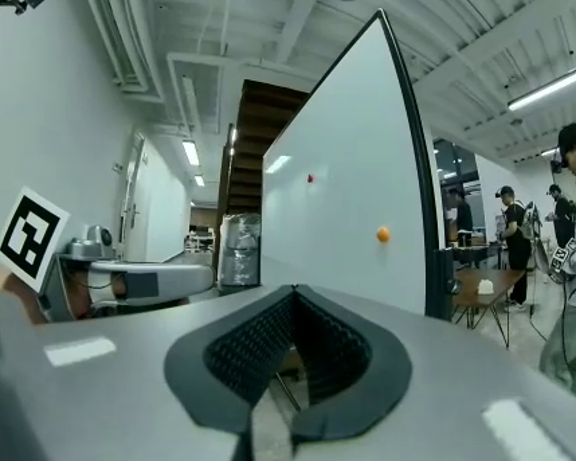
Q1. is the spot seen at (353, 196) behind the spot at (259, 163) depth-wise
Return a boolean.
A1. False

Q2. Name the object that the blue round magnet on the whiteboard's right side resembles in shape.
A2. It's orange, not blue, and resembles a ball

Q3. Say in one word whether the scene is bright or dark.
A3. Bright

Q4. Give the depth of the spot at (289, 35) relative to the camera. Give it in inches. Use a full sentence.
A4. The spot at (289, 35) is at a depth of 44.7 inches.

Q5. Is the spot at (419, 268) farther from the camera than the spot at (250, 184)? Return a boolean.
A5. False

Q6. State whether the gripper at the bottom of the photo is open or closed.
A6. Its fingertips look closed together

